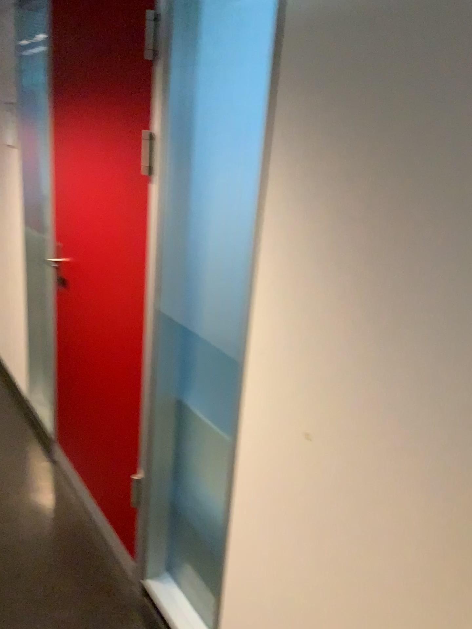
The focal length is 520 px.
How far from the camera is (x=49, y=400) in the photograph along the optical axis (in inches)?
104

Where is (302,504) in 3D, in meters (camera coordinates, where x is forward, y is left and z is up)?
(1.11, -0.14, -0.41)

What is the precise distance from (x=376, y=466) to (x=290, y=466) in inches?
9.4

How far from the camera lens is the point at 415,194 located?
819 millimetres

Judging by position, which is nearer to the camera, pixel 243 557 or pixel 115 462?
pixel 243 557

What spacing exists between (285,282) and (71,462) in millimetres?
1777

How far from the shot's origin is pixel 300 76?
3.16 feet

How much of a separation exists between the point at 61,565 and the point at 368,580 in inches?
57.5

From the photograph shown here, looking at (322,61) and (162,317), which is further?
(162,317)

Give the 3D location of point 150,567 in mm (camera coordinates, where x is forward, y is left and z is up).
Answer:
(1914, 311, -952)

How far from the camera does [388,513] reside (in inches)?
36.5

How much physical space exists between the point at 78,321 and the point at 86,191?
536 millimetres

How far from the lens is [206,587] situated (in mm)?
1628

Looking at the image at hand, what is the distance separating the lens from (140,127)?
163cm

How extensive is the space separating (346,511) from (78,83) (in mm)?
1711

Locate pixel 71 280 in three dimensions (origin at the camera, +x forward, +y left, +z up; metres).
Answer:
(2.12, 0.66, 0.11)

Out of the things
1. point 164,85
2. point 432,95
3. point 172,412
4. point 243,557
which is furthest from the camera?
point 172,412

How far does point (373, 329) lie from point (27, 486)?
2106 mm

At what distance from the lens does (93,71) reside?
1851 millimetres

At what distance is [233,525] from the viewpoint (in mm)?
1242

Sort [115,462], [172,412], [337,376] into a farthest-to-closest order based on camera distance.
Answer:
[115,462], [172,412], [337,376]

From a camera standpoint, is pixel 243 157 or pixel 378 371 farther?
pixel 243 157

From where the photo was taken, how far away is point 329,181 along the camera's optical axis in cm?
96
